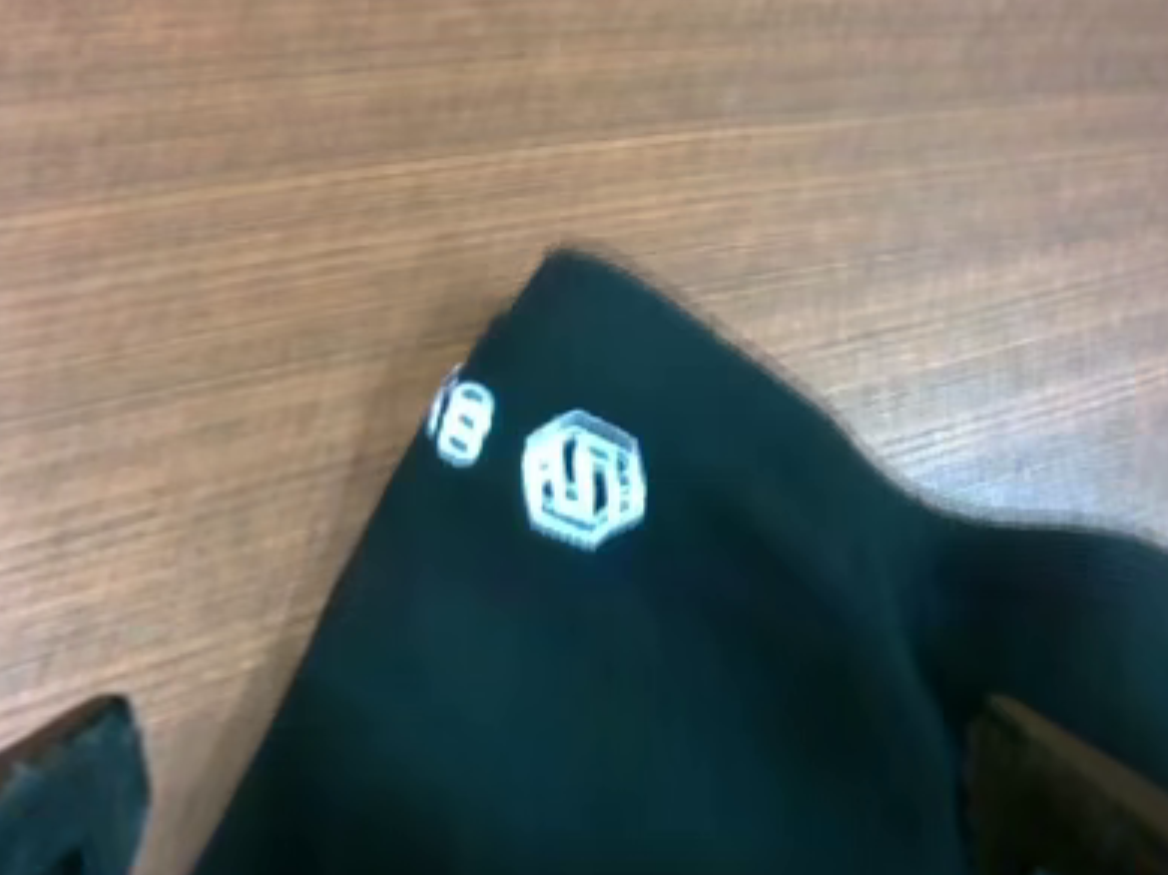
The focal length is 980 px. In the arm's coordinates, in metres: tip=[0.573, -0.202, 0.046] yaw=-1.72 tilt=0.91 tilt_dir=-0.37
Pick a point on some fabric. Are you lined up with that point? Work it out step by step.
Fabric: pixel (741, 729)
Where the gripper would land, going straight down: (464, 772)
Error right in the picture ≈ 0.043 m
Error up in the picture ≈ 0.006 m
Picture right, in the arm's axes = (cos(yaw), sin(yaw)) = (cos(-1.72), sin(-1.72)) = (-0.149, -0.989)
Picture up, in the arm's axes = (-sin(yaw), cos(yaw)) = (0.989, -0.149)
Move = error right × picture right + error up × picture up = 0.043 × (-0.149, -0.989) + 0.006 × (0.989, -0.149) = (0.000, -0.043) m
Goal = tip + move = (0.573, -0.202) + (0.000, -0.043) = (0.573, -0.245) m
Distance to move = √(0.000² + (-0.043)²) = 0.043 m
Lined up (within 0.02 m)? 0.043 ≥ 0.02, so no
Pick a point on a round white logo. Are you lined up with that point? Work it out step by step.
Round white logo: pixel (585, 483)
Where the gripper would land, going straight down: (464, 772)
Error right in the picture ≈ 0.017 m
Error up in the picture ≈ 0.043 m
Picture right, in the arm's axes = (cos(yaw), sin(yaw)) = (cos(-1.72), sin(-1.72)) = (-0.149, -0.989)
Picture up, in the arm's axes = (-sin(yaw), cos(yaw)) = (0.989, -0.149)
Move = error right × picture right + error up × picture up = 0.017 × (-0.149, -0.989) + 0.043 × (0.989, -0.149) = (0.040, -0.023) m
Goal = tip + move = (0.573, -0.202) + (0.040, -0.023) = (0.613, -0.225) m
Distance to move = √(0.040² + (-0.023)²) = 0.046 m
Lined up (within 0.02 m)? 0.046 ≥ 0.02, so no
